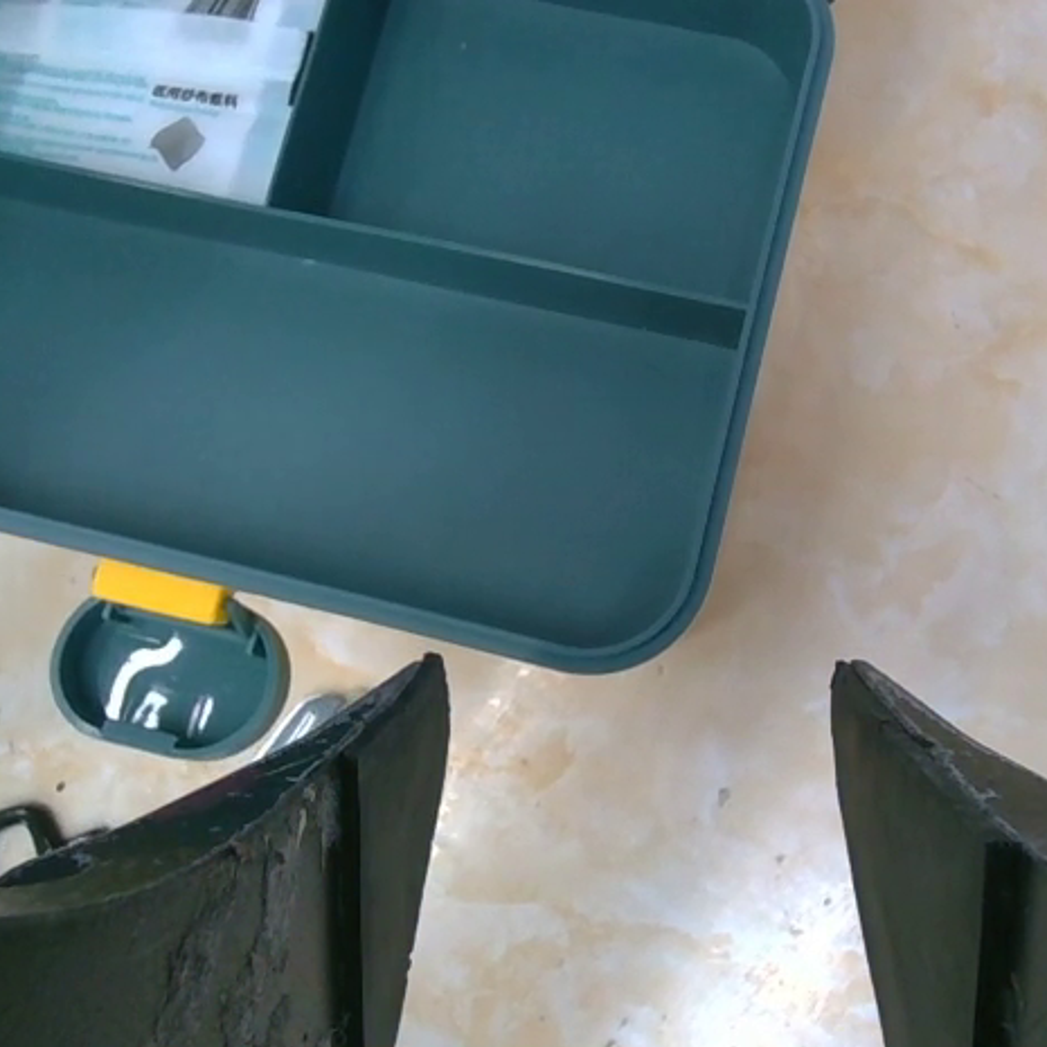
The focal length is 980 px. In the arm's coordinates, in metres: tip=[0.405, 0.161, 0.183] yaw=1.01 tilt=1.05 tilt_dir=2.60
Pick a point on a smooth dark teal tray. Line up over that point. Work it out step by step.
Smooth dark teal tray: pixel (363, 399)
Going straight down, the gripper lands at: (663, 703)
Gap right in the picture: about -0.065 m
Gap up in the picture: about 0.064 m
Picture right, in the arm's axes = (cos(yaw), sin(yaw)) = (cos(1.01), sin(1.01)) = (0.532, 0.847)
Picture up, in the arm's axes = (-sin(yaw), cos(yaw)) = (-0.847, 0.532)
Move = gap right * picture right + gap up * picture up = -0.065 * (0.532, 0.847) + 0.064 * (-0.847, 0.532) = (-0.089, -0.021) m
Goal = tip + move = (0.405, 0.161) + (-0.089, -0.021) = (0.316, 0.140) m
Length of the move = sqrt((-0.089)^2 + (-0.021)^2) = 0.091 m
Lined up before moving (within 0.02 m)? 0.091 >= 0.02, so no
